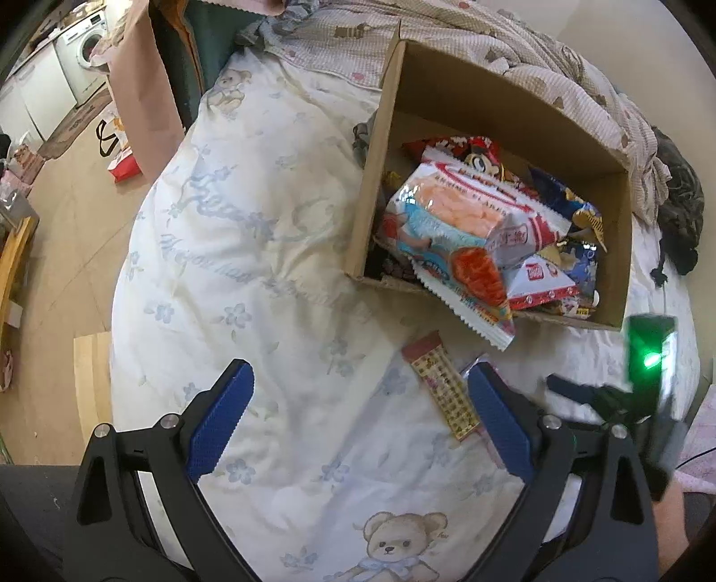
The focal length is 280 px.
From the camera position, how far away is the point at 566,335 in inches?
10.05

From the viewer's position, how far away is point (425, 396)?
20.9 centimetres

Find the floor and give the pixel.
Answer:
(70, 250)

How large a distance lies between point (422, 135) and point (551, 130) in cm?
13.6

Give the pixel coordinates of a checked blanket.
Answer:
[538,49]

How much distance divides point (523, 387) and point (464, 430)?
0.265ft

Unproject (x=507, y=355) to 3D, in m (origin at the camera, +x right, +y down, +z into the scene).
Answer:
(0.144, 0.067, 0.235)

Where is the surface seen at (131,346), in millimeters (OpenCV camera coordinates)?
(-200, 52, 176)

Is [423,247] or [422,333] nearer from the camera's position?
[423,247]

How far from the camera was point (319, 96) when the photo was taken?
1.106ft

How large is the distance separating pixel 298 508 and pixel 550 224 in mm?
263

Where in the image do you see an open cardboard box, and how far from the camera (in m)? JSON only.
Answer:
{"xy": [493, 104], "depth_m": 0.185}

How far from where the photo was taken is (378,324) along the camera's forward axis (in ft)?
0.739

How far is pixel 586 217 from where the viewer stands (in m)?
0.176

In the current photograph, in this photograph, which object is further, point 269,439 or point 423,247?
point 269,439

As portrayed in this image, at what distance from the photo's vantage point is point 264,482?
6.26 inches

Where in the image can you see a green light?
[650,357]

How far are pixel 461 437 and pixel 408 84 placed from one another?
1.013ft

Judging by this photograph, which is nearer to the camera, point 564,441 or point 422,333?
point 564,441

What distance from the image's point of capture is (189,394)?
0.173 m

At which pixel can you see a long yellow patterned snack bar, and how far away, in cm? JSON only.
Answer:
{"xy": [442, 390], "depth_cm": 21.0}

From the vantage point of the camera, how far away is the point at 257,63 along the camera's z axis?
1.121 feet
